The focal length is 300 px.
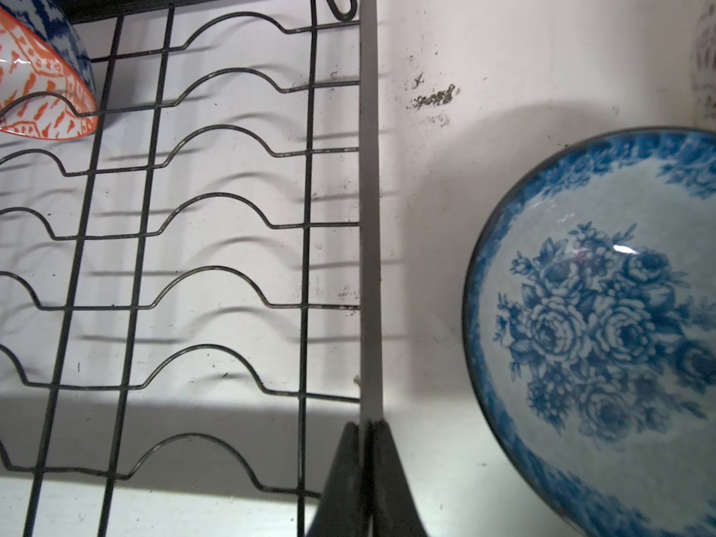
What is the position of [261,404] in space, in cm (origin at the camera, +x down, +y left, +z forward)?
(6.4, 4.8, 15.3)

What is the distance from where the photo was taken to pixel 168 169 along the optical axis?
17.9cm

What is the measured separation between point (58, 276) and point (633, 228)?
29.6 centimetres

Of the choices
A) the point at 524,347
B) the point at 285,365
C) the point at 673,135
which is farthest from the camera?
the point at 285,365

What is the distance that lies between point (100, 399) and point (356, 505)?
0.17 m

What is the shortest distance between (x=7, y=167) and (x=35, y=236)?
5.8 centimetres

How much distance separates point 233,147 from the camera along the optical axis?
17.4 centimetres

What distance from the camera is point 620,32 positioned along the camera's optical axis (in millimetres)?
158

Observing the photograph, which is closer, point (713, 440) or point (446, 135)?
point (713, 440)

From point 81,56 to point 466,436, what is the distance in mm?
284

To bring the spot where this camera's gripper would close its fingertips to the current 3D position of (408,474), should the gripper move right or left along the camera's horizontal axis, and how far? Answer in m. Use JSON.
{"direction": "right", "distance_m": 0.022}

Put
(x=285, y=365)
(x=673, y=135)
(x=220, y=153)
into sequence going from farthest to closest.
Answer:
(x=220, y=153) → (x=285, y=365) → (x=673, y=135)

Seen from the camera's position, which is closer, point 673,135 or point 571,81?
point 673,135

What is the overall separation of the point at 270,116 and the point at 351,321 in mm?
120

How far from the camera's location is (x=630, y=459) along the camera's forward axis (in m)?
0.11

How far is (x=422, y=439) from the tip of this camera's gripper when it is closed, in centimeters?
6.1

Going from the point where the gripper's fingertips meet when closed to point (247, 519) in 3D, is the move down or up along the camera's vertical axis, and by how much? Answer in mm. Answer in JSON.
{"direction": "down", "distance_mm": 64}

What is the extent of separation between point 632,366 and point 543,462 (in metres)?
0.07

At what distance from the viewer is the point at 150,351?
0.16 m

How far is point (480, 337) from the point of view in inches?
4.03

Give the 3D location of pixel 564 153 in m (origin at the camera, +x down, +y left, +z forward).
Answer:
(-0.035, -0.068, 0.097)

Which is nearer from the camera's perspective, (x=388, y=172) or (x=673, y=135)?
(x=673, y=135)

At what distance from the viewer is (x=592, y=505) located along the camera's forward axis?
87 mm

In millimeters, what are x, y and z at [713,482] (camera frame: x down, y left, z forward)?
(63, -112, 93)

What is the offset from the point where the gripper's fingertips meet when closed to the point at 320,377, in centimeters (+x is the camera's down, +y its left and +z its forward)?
(0.1, 2.0, 5.7)

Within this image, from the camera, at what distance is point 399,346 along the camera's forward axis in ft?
0.49

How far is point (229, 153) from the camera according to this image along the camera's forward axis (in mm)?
174
